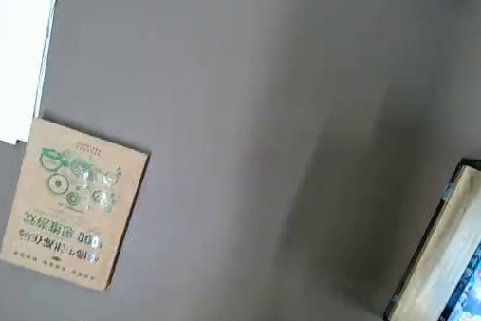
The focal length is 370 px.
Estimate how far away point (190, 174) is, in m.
0.57
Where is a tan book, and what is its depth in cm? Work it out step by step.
Pixel: (80, 179)
Opposite edges: (49, 275), (91, 136)
Size in the image = sqrt((91 - 49)**2 + (275 - 136)**2) = 145 px
True size ~ 23.2 cm
Depth = focal length * true size / size in the image = 370 * 23.2 / 145 = 59.2 cm
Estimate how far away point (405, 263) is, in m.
0.62
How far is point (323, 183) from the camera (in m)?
0.58
